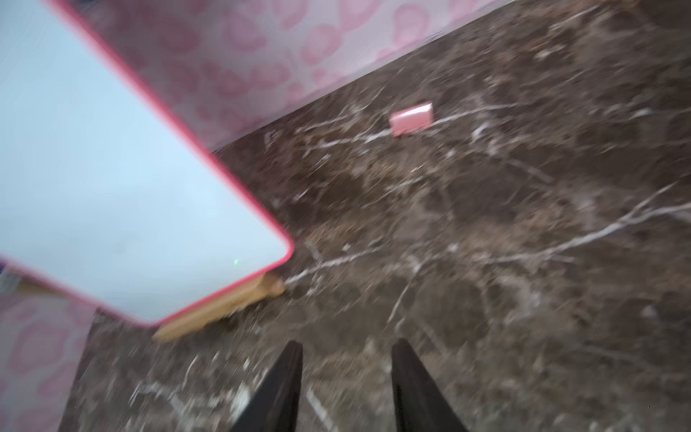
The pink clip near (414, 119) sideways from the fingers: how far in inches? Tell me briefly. Looks like 3.5 inches right.
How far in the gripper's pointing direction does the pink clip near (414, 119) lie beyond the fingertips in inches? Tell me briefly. 10.5 inches or so.
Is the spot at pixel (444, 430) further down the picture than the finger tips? Yes.
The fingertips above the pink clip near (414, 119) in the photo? No.
